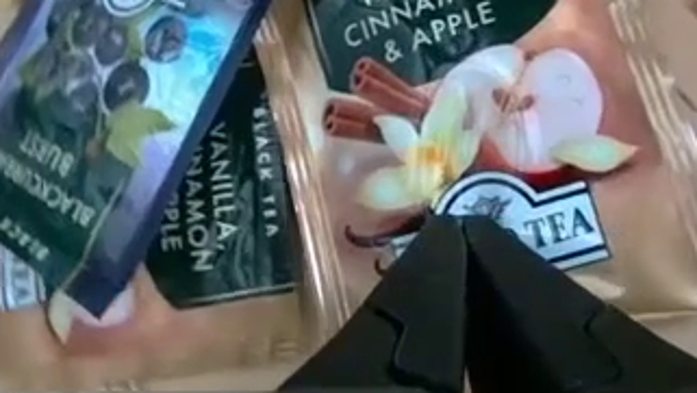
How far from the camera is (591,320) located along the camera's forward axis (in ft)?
0.235

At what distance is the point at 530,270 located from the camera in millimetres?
84

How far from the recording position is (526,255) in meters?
0.089

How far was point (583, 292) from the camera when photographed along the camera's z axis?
0.257 ft

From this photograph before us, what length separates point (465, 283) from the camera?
3.32 inches
